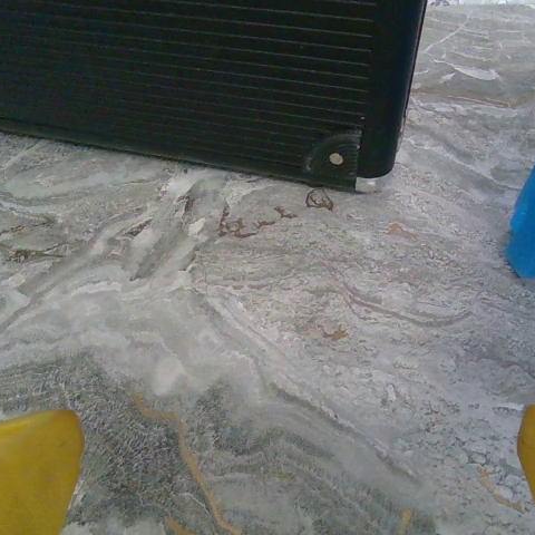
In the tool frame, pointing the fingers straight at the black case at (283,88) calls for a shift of 0.2 inches to the left and 2.4 inches up.
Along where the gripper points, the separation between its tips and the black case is 4.6 inches.
